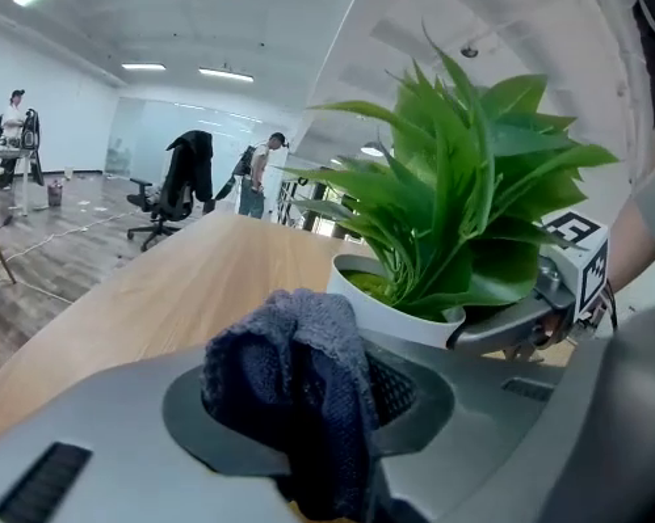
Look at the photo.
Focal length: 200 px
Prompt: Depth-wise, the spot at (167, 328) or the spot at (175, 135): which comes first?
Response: That's the spot at (167, 328).

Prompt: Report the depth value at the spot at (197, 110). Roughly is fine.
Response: Around 3.4 m.

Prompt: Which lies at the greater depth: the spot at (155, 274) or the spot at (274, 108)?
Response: The spot at (274, 108) is the farther one.

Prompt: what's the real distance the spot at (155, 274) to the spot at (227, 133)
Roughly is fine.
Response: About 5.4 m, straight-line.

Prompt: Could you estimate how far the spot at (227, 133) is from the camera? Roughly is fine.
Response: I'd estimate 4.0 m.

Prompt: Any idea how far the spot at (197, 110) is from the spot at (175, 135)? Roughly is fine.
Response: Approximately 0.9 m.

